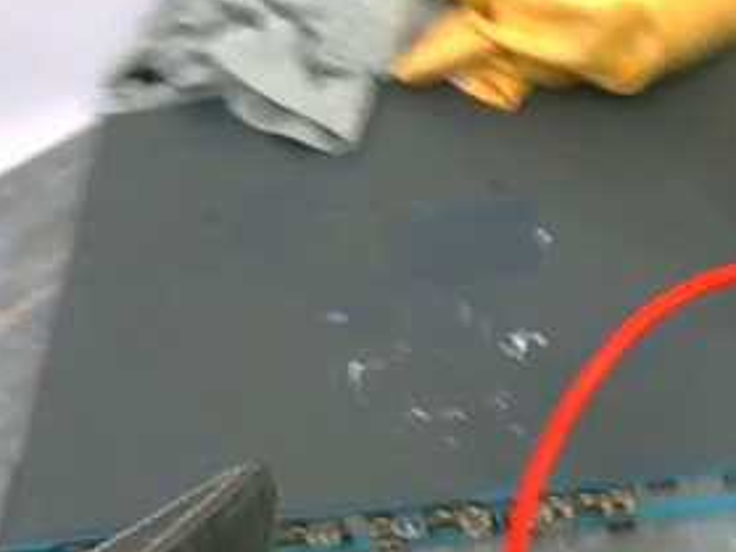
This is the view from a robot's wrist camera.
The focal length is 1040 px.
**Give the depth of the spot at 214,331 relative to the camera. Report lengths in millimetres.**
547 mm

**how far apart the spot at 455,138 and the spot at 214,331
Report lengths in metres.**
0.171 m

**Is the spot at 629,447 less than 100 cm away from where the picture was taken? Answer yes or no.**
yes

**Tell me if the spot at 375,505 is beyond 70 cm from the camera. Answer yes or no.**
no

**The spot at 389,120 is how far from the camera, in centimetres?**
61.4 cm

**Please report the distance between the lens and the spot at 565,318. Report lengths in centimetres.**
50.3 cm

